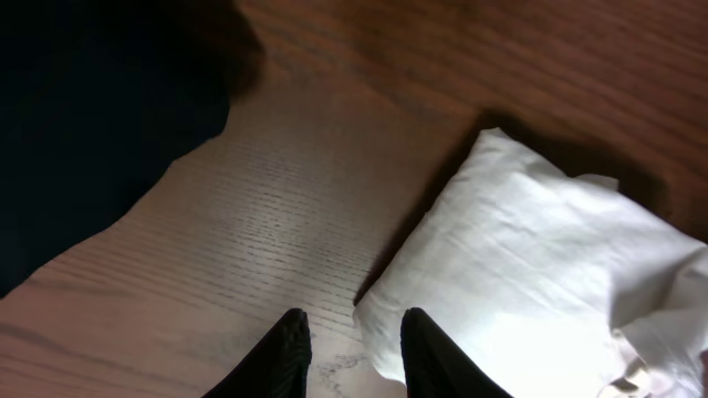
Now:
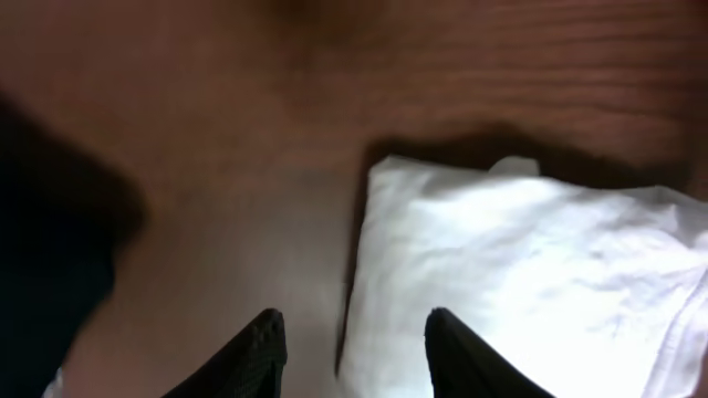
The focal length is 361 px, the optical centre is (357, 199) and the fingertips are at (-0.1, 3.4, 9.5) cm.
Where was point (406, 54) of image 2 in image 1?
[554, 43]
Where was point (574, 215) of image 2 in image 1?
[648, 245]
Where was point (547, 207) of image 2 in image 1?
[628, 228]
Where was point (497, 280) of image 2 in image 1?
[558, 272]
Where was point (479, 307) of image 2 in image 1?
[532, 289]
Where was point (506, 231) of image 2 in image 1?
[582, 234]
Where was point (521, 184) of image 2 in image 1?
[616, 199]
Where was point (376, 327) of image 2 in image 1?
[429, 271]
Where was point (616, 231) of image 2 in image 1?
[676, 274]
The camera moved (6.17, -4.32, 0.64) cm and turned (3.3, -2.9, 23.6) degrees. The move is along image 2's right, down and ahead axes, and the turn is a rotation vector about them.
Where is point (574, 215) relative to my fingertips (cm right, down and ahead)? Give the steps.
Same point in image 1: (648, 245)
Lens distortion: small
Without the rotation = (648, 245) rotated by (-3.3, 2.9, -23.6) degrees = (677, 138)
Shift in x = 677 - 574 = 103 px
Pixels from centre = 677 - 357 = 320 px
Depth = (focal length * move right - pixels from centre * move ahead) / shift = (361 * 6.17 - 320 * 0.64) / 103 = (2227.37 - 204.8) / 103 = 2022.57 / 103 = 19.6 cm
Right of the camera = (x - centre x) * depth / focal length = (574 - 357) * 19.6 / 361 = 11.8 cm
Down from the camera = (y - centre y) * depth / focal length = (215 - 199) * 19.6 / 361 = 0.9 cm
From the fingertips = (right, down, depth) - fingertips = (11.8, 0.9, 19.6) - (-0.1, 3.4, 9.5) = (11.9, -2.5, 10.1) cm
Between the fingers? no
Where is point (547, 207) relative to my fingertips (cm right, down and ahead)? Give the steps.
Same point in image 1: (628, 228)
Lens distortion: small
Without the rotation = (628, 228) rotated by (-3.3, 2.9, -23.6) degrees = (649, 131)
Shift in x = 649 - 547 = 102 px
Pixels from centre = 649 - 357 = 292 px
Depth = (focal length * move right - pixels from centre * move ahead) / shift = (361 * 6.17 - 292 * 0.64) / 102 = (2227.37 - 186.88) / 102 = 2040.49 / 102 = 20.0 cm
Right of the camera = (x - centre x) * depth / focal length = (547 - 357) * 20.0 / 361 = 10.5 cm
Down from the camera = (y - centre y) * depth / focal length = (207 - 199) * 20.0 / 361 = 0.4 cm
From the fingertips = (right, down, depth) - fingertips = (10.5, 0.4, 20.0) - (-0.1, 3.4, 9.5) = (10.6, -3.0, 10.5) cm
Between the fingers? no
